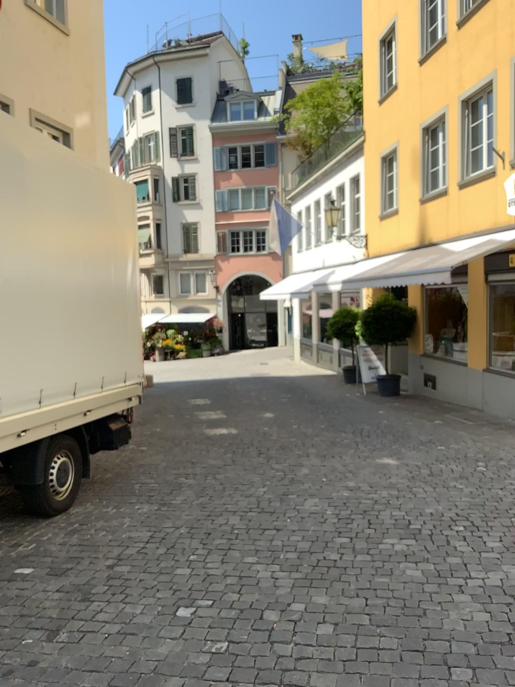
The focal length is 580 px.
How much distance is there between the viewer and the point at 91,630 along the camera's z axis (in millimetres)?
2916

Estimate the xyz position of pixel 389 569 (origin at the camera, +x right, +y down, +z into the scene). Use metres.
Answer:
(0.79, 1.37, 3.48)

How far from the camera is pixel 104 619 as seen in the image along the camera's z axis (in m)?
3.02

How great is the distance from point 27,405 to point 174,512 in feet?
4.85

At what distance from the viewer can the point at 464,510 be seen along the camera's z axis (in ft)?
15.0

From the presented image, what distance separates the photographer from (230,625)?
113 inches

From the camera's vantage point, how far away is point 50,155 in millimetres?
4758

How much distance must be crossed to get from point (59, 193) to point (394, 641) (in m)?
4.15

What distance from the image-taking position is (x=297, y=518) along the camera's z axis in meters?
4.51

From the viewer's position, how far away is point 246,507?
4.84 meters

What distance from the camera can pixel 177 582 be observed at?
342 centimetres

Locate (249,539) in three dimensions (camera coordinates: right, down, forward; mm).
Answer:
(-64, 1399, 4082)

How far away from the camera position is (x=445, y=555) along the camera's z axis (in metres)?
3.66

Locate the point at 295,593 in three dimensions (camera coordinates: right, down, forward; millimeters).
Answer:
(202, 1393, 3197)

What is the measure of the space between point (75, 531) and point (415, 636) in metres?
2.76
